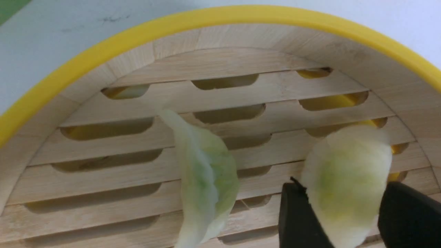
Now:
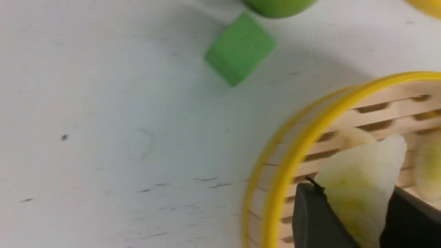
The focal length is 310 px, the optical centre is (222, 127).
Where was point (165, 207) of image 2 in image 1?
out of view
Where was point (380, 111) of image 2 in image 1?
[233, 89]
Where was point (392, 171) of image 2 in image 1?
moved
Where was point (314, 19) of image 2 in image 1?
out of view
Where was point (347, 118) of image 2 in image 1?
[169, 98]
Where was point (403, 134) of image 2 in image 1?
[276, 132]
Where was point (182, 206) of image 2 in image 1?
out of view
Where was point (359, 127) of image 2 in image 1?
[192, 115]
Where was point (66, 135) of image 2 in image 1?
out of view
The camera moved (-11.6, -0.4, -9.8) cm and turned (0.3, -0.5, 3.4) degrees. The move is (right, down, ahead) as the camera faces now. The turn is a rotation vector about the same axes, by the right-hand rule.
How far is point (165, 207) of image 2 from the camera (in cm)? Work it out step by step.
Match in image 1: out of view, so can't triangulate
Depth ≈ 23.7 cm
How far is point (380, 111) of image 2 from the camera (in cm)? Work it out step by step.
Match in image 1: (233, 89)
Lens distortion: small
Without the rotation = (233, 89) rotated by (-0.3, 0.5, -3.4) degrees = (233, 90)
Shift in x = 233 − 380 = -147 px
Pixels from centre = 233 − 222 = 11 px
Depth = (focal length × move right − pixels from centre × move ahead) ÷ shift = (310 × (-11.6) − 11 × (-9.8)) ÷ (-147) = (-3596 − (-107.8)) ÷ (-147) = -3488.2 ÷ (-147) = 23.7 cm
